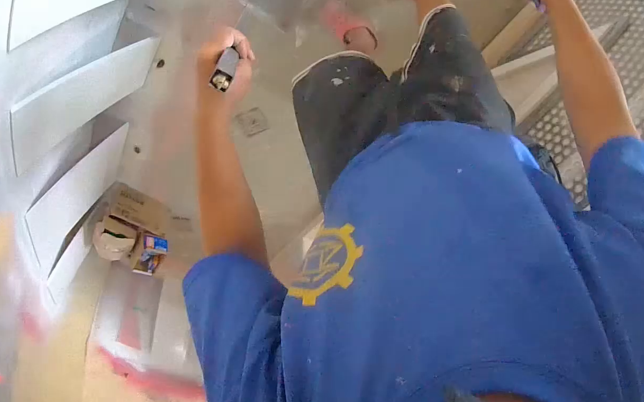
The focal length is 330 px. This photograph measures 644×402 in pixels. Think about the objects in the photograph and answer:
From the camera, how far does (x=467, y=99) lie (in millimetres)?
485

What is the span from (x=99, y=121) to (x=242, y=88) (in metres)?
1.255

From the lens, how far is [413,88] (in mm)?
551

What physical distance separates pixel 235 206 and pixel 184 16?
37.65 inches

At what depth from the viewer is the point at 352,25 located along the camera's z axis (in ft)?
3.338

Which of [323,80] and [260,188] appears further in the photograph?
[260,188]

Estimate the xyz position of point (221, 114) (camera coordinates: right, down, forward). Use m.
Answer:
(-0.122, -0.098, 0.365)

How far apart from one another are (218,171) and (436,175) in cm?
25.9

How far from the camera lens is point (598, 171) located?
22.4 cm

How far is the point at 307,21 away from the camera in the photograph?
3.250 feet

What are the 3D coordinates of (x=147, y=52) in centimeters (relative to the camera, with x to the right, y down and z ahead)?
(-70.4, -53.1, 104.6)

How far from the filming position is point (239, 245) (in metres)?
0.429

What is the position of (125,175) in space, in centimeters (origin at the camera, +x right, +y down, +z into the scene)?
(-110.7, -8.8, 158.2)

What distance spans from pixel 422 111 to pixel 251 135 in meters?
1.040

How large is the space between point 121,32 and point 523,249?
143.2 centimetres

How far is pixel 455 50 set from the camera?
551 mm

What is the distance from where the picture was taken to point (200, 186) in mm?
401

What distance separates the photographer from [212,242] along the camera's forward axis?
1.382 ft

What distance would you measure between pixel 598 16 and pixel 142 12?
5.697 ft
